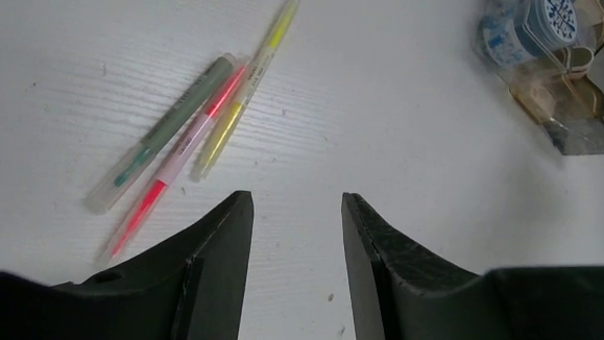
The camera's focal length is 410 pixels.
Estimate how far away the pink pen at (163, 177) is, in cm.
24.6
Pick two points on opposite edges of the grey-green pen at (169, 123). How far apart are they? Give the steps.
Real size ≈ 12.6 cm
Opposite edges: (92, 209), (231, 55)
Size in pixels = √((231 − 92)² + (209 − 55)²) = 207 px
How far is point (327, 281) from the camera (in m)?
0.293
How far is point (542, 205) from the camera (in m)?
0.487
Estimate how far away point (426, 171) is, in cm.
37.0
